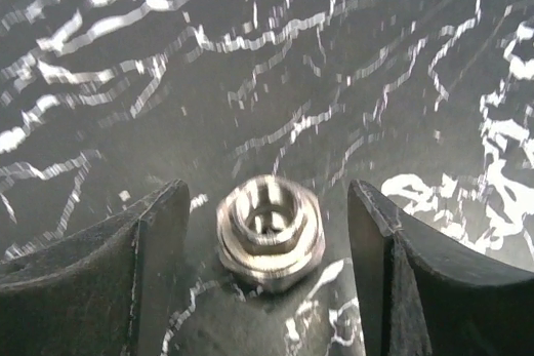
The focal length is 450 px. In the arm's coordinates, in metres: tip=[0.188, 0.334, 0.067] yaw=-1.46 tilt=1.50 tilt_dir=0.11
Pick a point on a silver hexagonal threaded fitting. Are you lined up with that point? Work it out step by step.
Silver hexagonal threaded fitting: pixel (268, 214)
Where the gripper would land, going straight down: (268, 223)
Offset right in the image ≈ -0.001 m
Offset up in the image ≈ 0.003 m
Image right, in the arm's axes = (cos(yaw), sin(yaw)) = (cos(-1.46), sin(-1.46)) = (0.111, -0.994)
Image up, in the arm's axes = (-sin(yaw), cos(yaw)) = (0.994, 0.111)
Move = offset right × image right + offset up × image up = -0.001 × (0.111, -0.994) + 0.003 × (0.994, 0.111) = (0.003, 0.001) m
New position = tip + move = (0.188, 0.334) + (0.003, 0.001) = (0.191, 0.335) m
Distance to move = √(0.003² + 0.001²) = 0.003 m
Lined up (within 0.02 m)? 0.003 < 0.02, so yes
